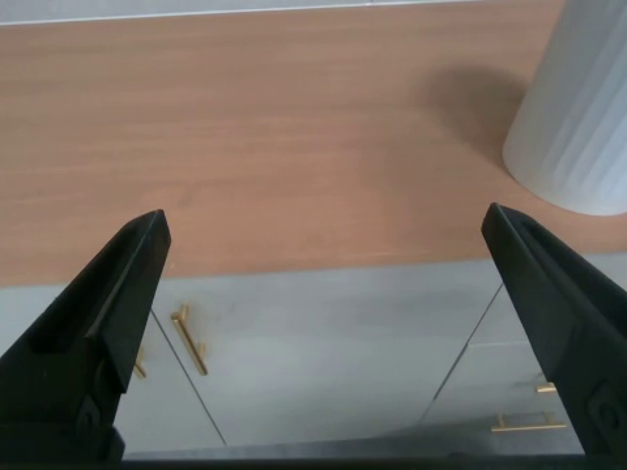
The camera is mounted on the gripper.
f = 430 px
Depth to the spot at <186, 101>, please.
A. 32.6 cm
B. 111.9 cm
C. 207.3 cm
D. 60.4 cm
D
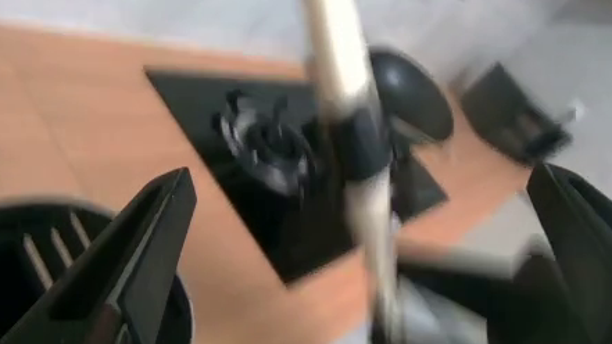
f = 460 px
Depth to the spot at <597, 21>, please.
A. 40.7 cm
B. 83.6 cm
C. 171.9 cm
C
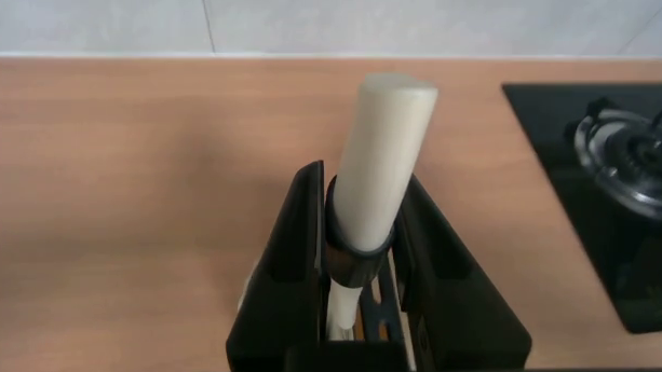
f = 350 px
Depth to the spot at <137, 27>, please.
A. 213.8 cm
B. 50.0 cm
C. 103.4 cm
B
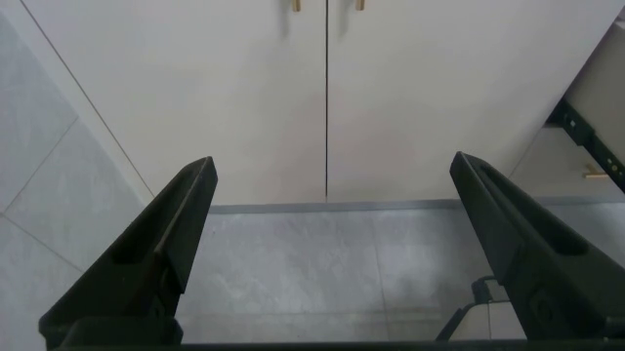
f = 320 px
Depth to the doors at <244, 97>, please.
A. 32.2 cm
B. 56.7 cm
B
